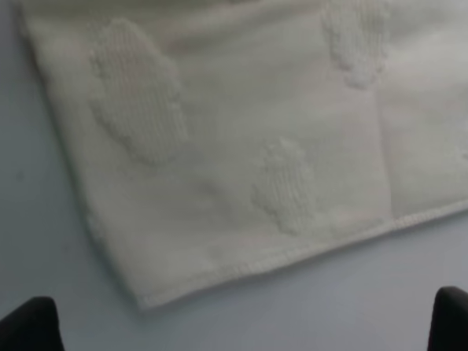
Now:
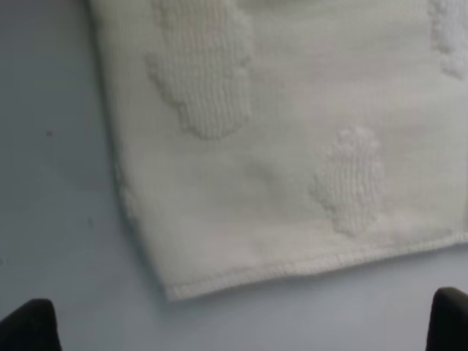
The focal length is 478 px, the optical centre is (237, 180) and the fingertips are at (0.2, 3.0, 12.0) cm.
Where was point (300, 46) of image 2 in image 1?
[220, 79]
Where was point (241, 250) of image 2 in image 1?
[199, 258]
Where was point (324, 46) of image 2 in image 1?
[240, 76]
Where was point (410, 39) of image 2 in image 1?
[313, 63]
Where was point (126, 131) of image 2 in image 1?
[83, 167]
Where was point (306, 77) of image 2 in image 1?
[229, 103]
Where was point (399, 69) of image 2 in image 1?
[309, 88]
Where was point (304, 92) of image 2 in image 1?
[230, 116]
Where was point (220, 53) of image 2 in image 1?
[153, 92]
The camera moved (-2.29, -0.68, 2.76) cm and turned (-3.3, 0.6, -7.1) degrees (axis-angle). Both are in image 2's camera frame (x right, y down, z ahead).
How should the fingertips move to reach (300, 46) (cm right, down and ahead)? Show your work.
Match in image 1: (220, 79)
Lens distortion: small
Corrected for the turn = (220, 79) rotated by (3.3, -0.6, 7.1) degrees = (229, 48)
Shift in x = 229 - 300 = -71 px
Pixels from centre = 229 - 237 = -8 px
Depth = (focal length * move right - pixels from centre * move ahead) / shift = (478 * (-2.29) - (-8) * 2.76) / (-71) = (-1094.62 - (-22.08)) / (-71) = -1072.54 / (-71) = 15.1 cm
Right of the camera = (x - centre x) * depth / focal length = (300 - 237) * 15.1 / 478 = 2.0 cm
Down from the camera = (y - centre y) * depth / focal length = (46 - 180) * 15.1 / 478 = -4.2 cm
Offset = (right, down, depth) - fingertips = (2.0, -4.2, 15.1) - (0.2, 3.0, 12.0) = (1.8, -7.2, 3.1) cm
Between the fingers? no
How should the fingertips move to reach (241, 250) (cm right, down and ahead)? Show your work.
Match in image 1: (199, 258)
Lens distortion: small
Corrected for the turn = (199, 258) rotated by (3.3, -0.6, 7.1) degrees = (187, 225)
Shift in x = 187 - 241 = -54 px
Pixels from centre = 187 - 237 = -50 px
Depth = (focal length * move right - pixels from centre * move ahead) / shift = (478 * (-2.29) - (-50) * 2.76) / (-54) = (-1094.62 - (-138)) / (-54) = -956.62 / (-54) = 17.7 cm
Right of the camera = (x - centre x) * depth / focal length = (241 - 237) * 17.7 / 478 = 0.1 cm
Down from the camera = (y - centre y) * depth / focal length = (250 - 180) * 17.7 / 478 = 2.6 cm
Offset = (right, down, depth) - fingertips = (0.1, 2.6, 17.7) - (0.2, 3.0, 12.0) = (-0.1, -0.4, 5.7) cm
Between the fingers? no
